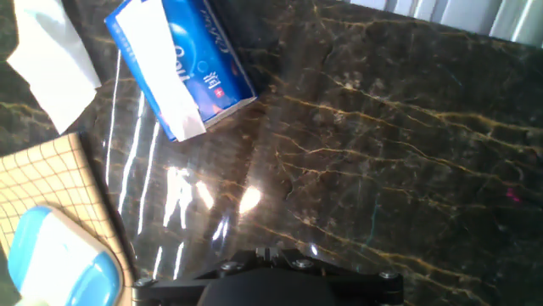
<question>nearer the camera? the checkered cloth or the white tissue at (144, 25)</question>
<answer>the white tissue</answer>
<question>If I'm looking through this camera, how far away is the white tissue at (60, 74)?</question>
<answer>465 millimetres</answer>
